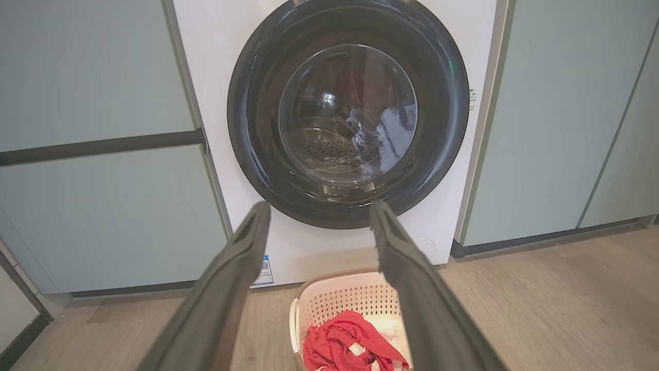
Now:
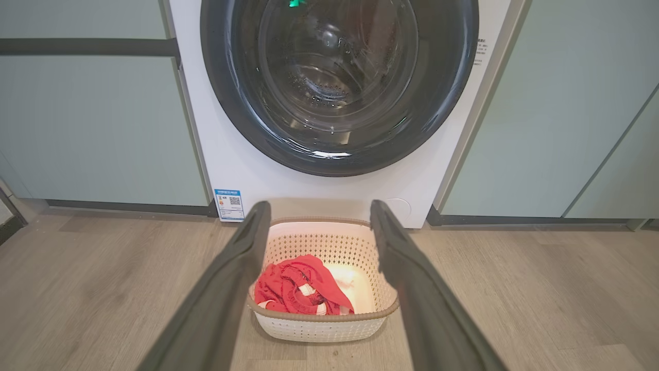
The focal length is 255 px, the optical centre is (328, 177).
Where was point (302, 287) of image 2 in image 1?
[352, 347]
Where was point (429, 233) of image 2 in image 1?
[456, 267]
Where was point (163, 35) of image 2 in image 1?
[191, 127]
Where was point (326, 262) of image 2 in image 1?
[364, 314]
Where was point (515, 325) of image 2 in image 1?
[564, 347]
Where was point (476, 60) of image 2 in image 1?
[470, 106]
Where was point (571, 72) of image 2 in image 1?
[553, 100]
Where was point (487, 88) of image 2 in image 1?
[483, 126]
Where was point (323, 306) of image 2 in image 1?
[376, 363]
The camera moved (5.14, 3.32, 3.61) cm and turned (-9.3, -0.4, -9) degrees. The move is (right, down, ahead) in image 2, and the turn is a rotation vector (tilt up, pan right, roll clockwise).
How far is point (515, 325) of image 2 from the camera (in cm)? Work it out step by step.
Same point in image 1: (564, 347)
Lens distortion: too large to triangulate
Estimated depth ~ 55.6 cm
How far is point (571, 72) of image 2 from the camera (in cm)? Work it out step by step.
Same point in image 1: (553, 100)
Lens distortion: too large to triangulate
Estimated depth ~ 50.1 cm
